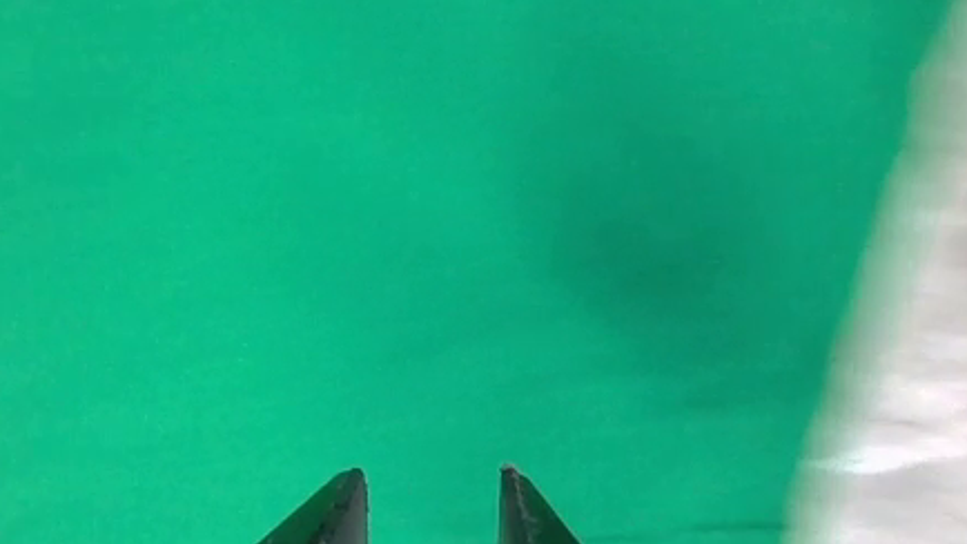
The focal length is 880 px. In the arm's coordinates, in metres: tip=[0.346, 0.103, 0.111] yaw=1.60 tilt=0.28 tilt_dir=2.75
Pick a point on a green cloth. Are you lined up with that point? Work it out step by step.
Green cloth: at (172, 186)
Spot straight below the gripper: (401, 235)
Error right in the image ~ -0.055 m
Error up in the image ~ 0.018 m
Image right, in the arm's axes = (cos(yaw), sin(yaw)) = (cos(1.60), sin(1.60)) = (-0.029, 1.000)
Image up, in the arm's axes = (-sin(yaw), cos(yaw)) = (-1.000, -0.029)
Move = error right * image right + error up * image up = -0.055 * (-0.029, 1.000) + 0.018 * (-1.000, -0.029) = (-0.016, -0.056) m
Target = tip + move = (0.346, 0.103) + (-0.016, -0.056) = (0.330, 0.047) m
Length of the move = sqrt((-0.016)**2 + (-0.056)**2) = 0.058 m
Lined up (within 0.02 m)? 0.058 >= 0.02, so no
